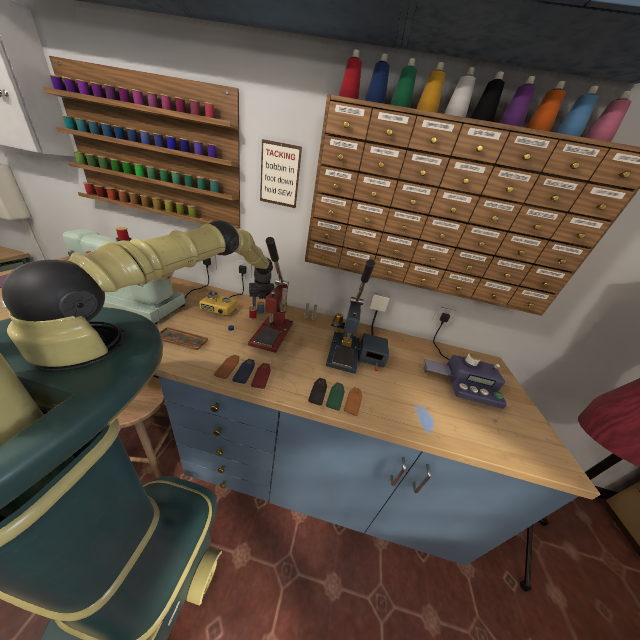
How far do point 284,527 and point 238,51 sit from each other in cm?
199.5

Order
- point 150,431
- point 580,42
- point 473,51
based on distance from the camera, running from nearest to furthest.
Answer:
point 580,42 → point 473,51 → point 150,431

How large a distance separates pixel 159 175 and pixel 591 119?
1.632 metres

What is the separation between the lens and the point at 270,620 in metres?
0.917

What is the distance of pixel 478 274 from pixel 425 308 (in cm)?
30.7

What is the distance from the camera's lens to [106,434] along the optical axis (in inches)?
15.94

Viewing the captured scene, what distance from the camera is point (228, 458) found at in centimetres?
101.6

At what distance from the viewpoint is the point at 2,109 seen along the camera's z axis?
0.938 m

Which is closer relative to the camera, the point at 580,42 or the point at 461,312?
the point at 580,42

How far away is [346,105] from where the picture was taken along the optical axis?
724 millimetres

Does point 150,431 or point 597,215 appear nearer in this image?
point 597,215

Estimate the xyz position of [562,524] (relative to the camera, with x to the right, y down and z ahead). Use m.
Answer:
(1.417, 1.195, 1.381)

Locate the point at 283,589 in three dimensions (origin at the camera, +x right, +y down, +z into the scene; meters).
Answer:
(-0.153, 1.128, 0.989)

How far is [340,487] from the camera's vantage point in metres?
0.955

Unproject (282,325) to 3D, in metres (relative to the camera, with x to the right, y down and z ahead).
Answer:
(-0.169, 0.025, 1.066)

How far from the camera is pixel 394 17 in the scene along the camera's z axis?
0.619m

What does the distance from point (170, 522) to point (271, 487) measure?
1.372 ft

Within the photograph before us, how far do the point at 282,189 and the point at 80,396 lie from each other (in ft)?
3.158

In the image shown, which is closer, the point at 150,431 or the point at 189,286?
the point at 189,286

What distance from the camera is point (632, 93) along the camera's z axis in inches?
27.89

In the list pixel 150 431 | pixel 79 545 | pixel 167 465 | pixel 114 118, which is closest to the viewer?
pixel 79 545

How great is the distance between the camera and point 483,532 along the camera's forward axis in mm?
914

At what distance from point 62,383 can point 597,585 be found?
7.559ft
